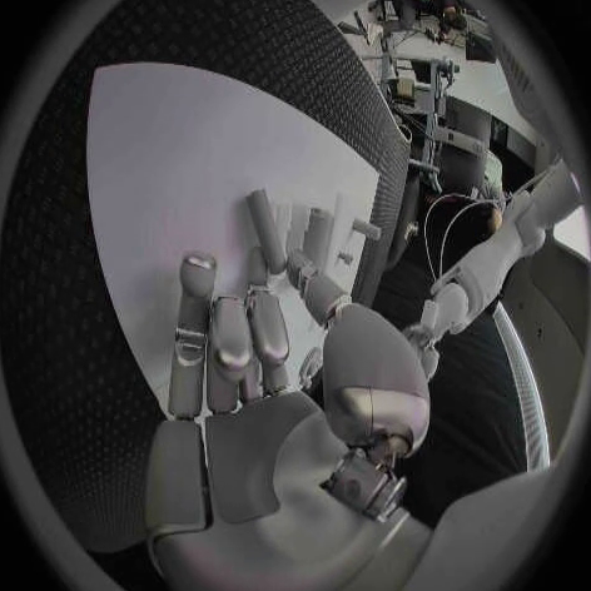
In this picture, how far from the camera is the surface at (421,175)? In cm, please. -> 90.9
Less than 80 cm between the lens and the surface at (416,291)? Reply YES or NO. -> NO
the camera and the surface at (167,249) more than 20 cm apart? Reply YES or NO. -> NO
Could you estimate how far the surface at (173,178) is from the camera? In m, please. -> 0.069
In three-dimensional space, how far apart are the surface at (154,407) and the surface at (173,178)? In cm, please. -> 14.7
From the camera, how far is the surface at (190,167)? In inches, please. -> 2.9
